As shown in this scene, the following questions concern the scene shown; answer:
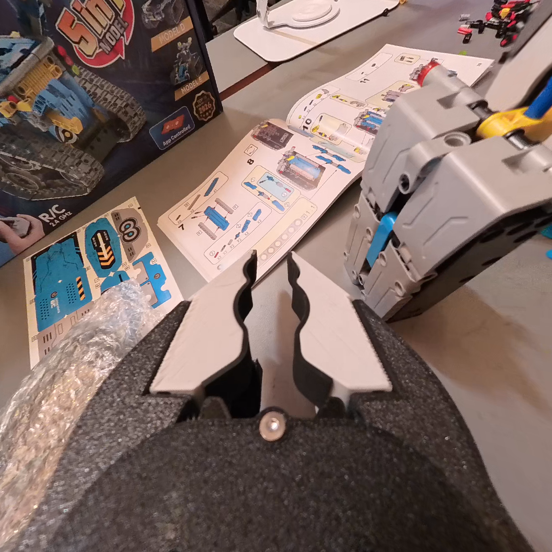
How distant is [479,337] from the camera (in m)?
0.14

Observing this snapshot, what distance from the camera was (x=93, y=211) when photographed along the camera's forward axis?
258 mm

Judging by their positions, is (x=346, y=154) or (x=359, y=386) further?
(x=346, y=154)

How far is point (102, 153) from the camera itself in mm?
238

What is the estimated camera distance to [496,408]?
0.13m

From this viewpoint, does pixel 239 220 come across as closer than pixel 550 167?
No

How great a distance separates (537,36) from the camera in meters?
0.12

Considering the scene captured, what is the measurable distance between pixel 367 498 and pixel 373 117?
0.28 metres

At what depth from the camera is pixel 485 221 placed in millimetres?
61

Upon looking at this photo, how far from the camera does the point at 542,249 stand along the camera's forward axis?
161 mm

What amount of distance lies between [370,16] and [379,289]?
444 millimetres

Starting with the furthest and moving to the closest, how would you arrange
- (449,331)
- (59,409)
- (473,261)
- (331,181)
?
(331,181) → (449,331) → (59,409) → (473,261)

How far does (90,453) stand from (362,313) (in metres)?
0.09

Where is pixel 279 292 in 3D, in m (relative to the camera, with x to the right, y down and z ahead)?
(0.003, 0.013, 0.180)

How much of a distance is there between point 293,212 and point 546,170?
151 mm

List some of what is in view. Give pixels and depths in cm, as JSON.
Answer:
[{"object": "bubble-wrap roll", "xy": [74, 358], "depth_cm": 13.5}, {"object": "red-and-black model", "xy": [501, 21], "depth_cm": 27.3}, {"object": "white board", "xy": [298, 27], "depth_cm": 35.3}, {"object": "yellow connector", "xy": [507, 122], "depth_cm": 6.8}, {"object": "sticker sheet", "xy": [89, 268], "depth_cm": 22.3}, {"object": "open instruction booklet", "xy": [262, 191], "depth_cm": 21.4}]

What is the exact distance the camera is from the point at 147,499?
0.04 m

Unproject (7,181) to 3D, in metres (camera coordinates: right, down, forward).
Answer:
(-0.236, -0.083, 0.204)
